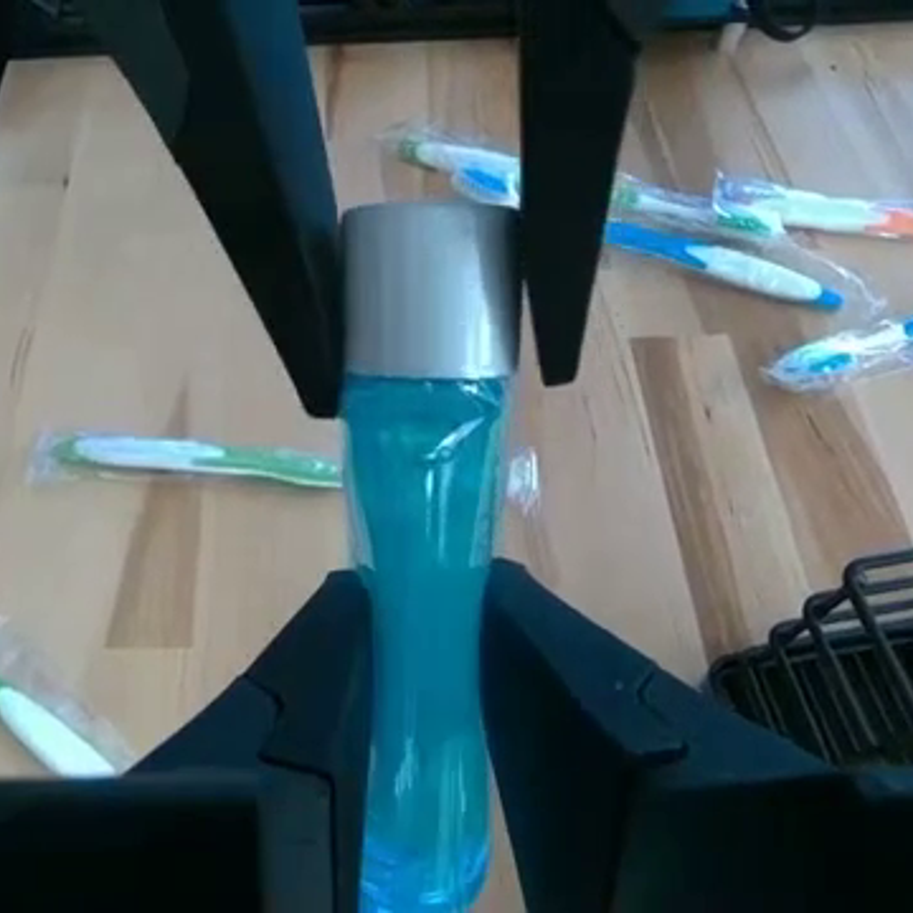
In this photo, which way should my eyes move to go from the small blue bottle at column 429, row 277 to the toothbrush at column 835, row 356, right or left?
Answer:
right
Wedging a spacer between the small blue bottle at column 429, row 277 and the toothbrush at column 835, row 356, should it be placed just right or left of the small blue bottle at column 429, row 277 in the image?
Answer:
right
To focus on the small blue bottle at column 429, row 277 instead of the toothbrush at column 835, row 356, should a photographer set the lens farther or nearer?
Answer:
nearer
Is the sign of range_to(the toothbrush at column 835, row 356) minus range_to(the small blue bottle at column 429, row 277) negative or positive?
Answer:
positive
